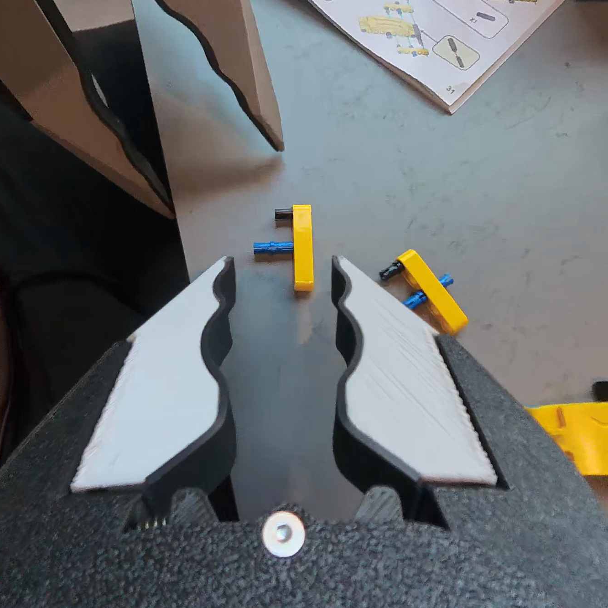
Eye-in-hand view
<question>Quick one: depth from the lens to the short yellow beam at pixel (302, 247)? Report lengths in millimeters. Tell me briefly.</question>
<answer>157 millimeters or so.</answer>
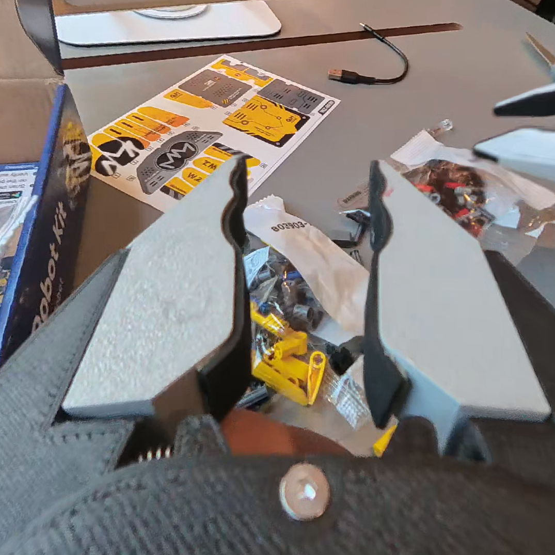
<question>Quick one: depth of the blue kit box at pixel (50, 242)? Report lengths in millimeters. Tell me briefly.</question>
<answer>194 millimeters or so.</answer>
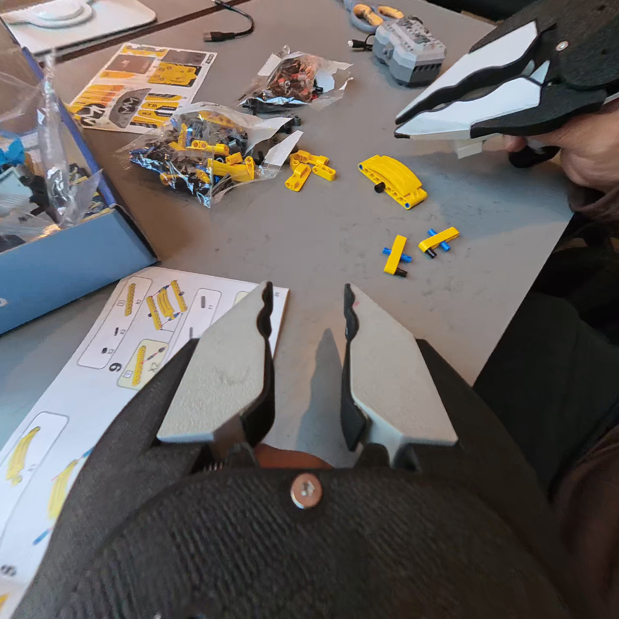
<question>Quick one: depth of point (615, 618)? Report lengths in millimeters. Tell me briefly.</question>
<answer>165 millimeters or so.</answer>
